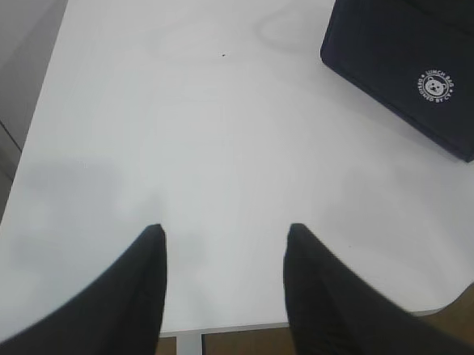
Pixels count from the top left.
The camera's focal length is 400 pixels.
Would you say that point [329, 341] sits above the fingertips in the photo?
no
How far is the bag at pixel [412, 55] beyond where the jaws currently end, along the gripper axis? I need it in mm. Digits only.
264
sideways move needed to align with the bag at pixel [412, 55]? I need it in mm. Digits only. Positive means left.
-170
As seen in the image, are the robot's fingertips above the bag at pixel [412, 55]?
no
